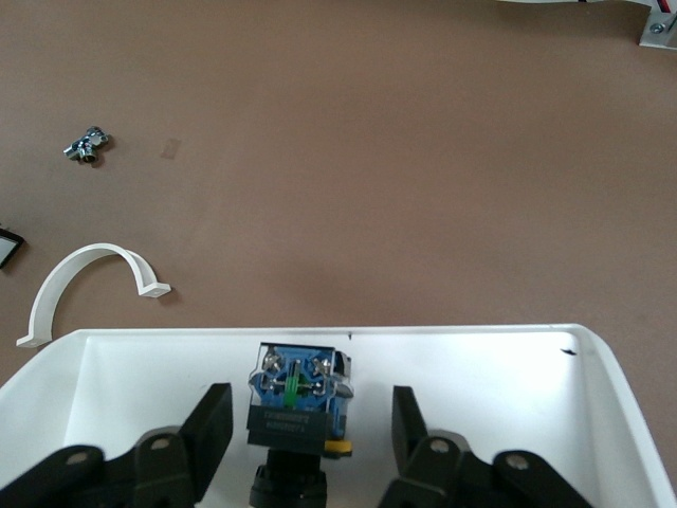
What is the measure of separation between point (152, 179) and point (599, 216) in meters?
0.512

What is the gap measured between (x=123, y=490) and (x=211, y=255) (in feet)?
1.275

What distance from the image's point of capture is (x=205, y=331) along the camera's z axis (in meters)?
0.204

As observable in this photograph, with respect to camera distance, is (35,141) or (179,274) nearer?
(179,274)

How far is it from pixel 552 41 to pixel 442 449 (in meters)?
0.470

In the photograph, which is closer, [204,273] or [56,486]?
[56,486]

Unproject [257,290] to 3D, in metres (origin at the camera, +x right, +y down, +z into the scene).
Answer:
(-0.091, 0.038, 0.445)

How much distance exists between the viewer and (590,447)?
15.0cm

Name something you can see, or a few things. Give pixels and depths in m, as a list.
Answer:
- button [299, 400]: 0.156 m

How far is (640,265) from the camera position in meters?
0.351

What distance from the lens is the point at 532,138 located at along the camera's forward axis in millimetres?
409

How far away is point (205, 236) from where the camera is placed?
483 millimetres

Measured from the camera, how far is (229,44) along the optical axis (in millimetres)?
563

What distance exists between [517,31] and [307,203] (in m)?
0.300

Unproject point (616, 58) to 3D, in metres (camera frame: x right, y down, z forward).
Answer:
(0.277, -0.198, 0.408)

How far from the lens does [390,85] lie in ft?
1.549

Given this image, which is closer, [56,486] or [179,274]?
[56,486]

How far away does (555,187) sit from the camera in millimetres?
389
